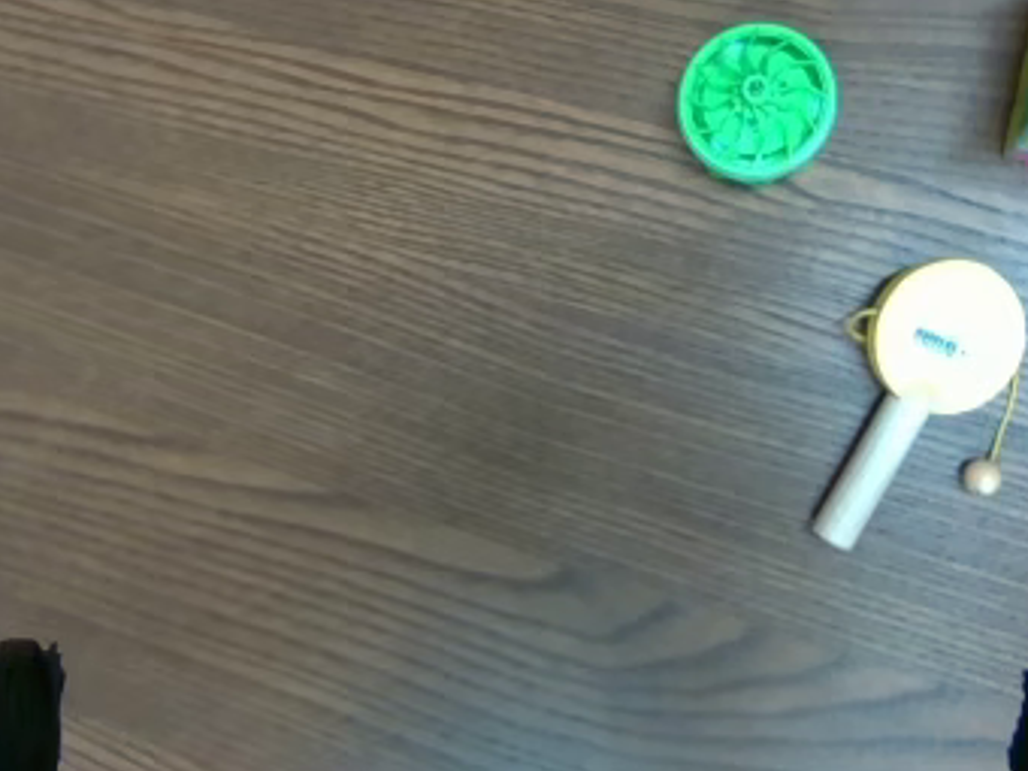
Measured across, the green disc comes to 51 mm.
